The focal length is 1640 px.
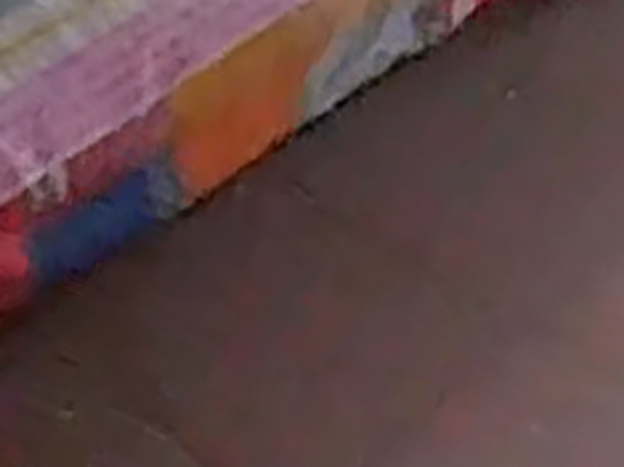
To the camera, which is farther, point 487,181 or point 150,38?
point 487,181

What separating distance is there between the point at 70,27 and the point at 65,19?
0.041 ft

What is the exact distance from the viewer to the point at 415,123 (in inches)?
97.31

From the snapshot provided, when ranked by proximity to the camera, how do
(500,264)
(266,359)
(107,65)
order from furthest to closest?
(500,264) → (266,359) → (107,65)

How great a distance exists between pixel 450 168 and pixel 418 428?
53.7 cm

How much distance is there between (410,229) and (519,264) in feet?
0.524

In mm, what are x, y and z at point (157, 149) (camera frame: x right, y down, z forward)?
(-136, -74, 1454)

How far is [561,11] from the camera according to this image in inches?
97.69

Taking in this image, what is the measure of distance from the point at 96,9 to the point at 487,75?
3.577ft

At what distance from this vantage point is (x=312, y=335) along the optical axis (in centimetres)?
217.1

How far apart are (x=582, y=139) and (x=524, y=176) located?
101 millimetres

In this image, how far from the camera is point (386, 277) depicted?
89.93 inches

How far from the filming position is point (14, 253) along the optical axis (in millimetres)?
1349

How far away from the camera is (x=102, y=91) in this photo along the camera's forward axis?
1.422m

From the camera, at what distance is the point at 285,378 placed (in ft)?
6.935

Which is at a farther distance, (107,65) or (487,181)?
(487,181)

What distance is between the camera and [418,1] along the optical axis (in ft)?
5.576

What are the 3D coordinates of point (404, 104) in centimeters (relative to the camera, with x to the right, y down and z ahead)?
(13.6, -19.1, 247.8)

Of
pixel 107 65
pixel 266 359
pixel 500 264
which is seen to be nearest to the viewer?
pixel 107 65

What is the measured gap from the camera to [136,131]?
1.428 meters

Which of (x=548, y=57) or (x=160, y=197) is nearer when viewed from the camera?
(x=160, y=197)

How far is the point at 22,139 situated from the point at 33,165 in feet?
0.086

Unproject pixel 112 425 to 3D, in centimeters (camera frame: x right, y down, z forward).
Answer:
(-24.2, 23.5, 198.2)
